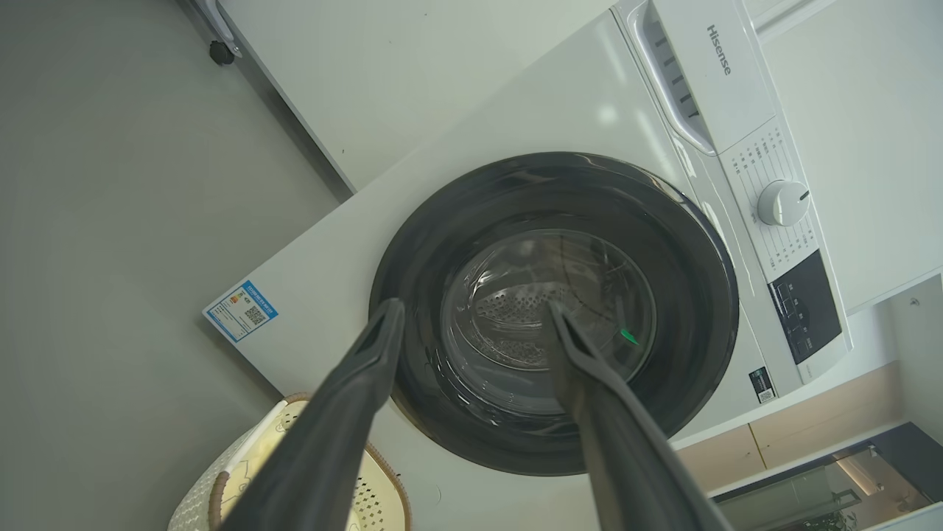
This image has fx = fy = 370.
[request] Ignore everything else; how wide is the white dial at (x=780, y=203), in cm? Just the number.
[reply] 6.2
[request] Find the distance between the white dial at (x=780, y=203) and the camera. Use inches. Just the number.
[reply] 16.7
